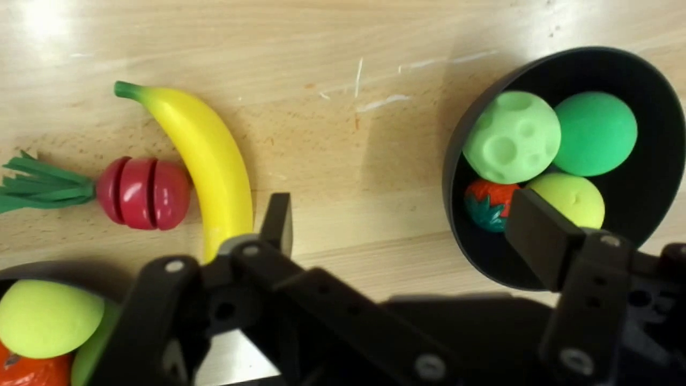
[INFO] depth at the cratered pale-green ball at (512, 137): 257 millimeters
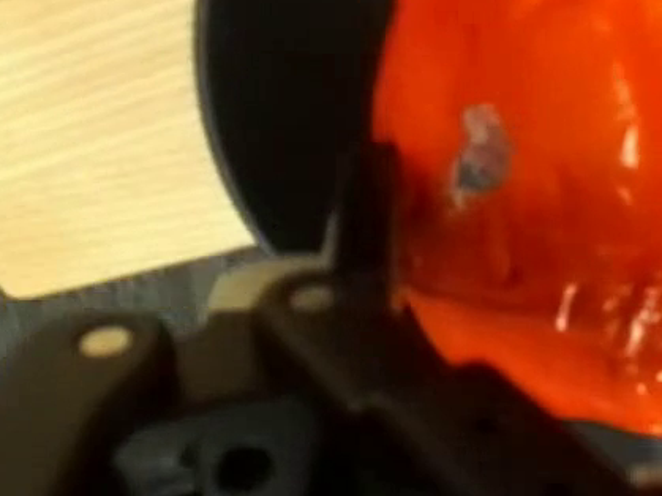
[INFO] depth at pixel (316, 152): 221 millimeters
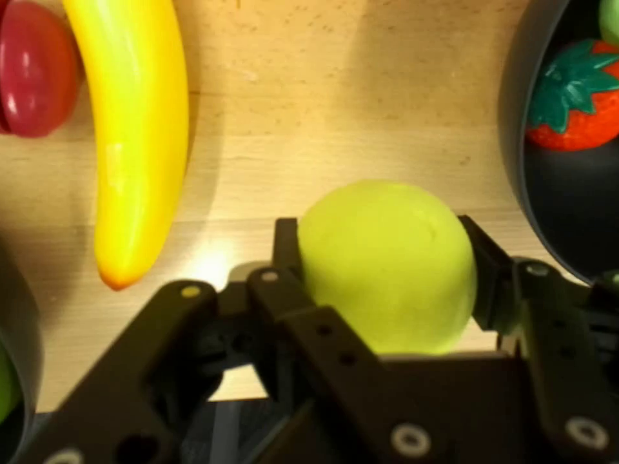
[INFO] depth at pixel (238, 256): 269 millimeters
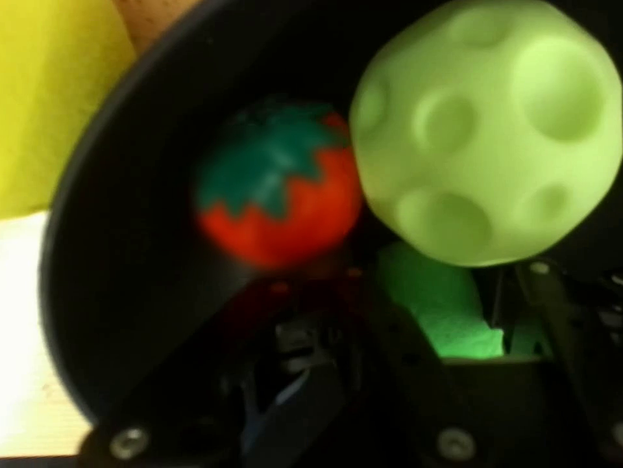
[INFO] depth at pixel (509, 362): 90 millimeters
